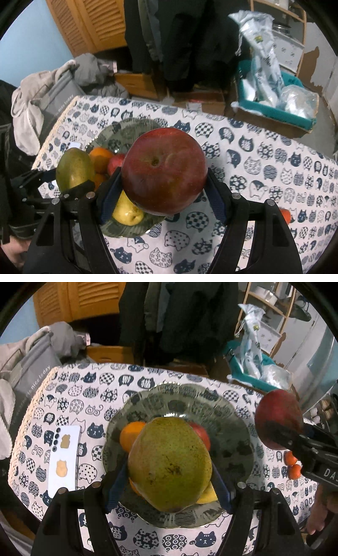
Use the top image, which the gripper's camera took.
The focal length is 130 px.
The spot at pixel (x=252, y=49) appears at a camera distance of 10.7 inches.
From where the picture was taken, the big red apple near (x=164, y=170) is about 3.2 inches away.
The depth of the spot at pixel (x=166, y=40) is 13.9 inches.
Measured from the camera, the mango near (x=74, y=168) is 5.4 inches away.
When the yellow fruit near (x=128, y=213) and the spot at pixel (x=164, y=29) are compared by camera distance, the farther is the spot at pixel (x=164, y=29).
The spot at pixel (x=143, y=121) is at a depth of 12.4 inches.
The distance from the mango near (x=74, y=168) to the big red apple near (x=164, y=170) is 5.1 inches.
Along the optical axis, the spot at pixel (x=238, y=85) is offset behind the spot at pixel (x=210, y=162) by 6.2 inches.
